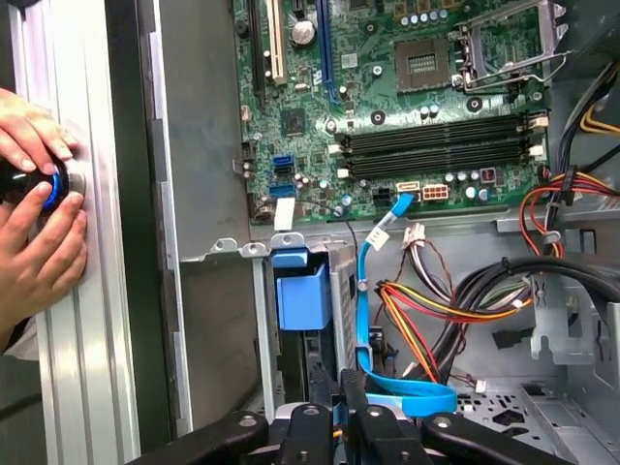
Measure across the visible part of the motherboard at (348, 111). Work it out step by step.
Actual span ≈ 24.4 cm
Endpoints: (240, 112), (545, 110)
Span in the image = √((545 - 240)² + (112 - 110)²) = 305 px
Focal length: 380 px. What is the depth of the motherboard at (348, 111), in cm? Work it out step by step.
Distance from the camera = focal length × actual span / span in the image = 380 × 24.4 / 305 = 30.4 cm
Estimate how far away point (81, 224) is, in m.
0.398
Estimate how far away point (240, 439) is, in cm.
9.7
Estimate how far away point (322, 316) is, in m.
0.188
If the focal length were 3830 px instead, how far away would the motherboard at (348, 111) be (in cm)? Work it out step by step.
Distance from the camera = focal length × actual span / span in the image = 3830 × 24.4 / 305 = 306.4 cm
